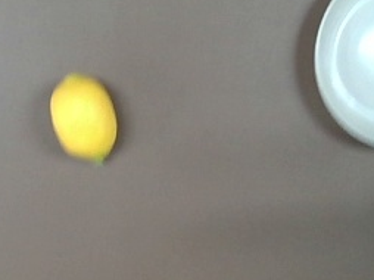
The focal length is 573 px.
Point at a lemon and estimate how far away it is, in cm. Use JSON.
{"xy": [83, 117], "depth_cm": 55.6}
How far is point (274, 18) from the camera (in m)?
0.599
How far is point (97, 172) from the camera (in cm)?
62.5
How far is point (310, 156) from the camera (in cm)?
61.9
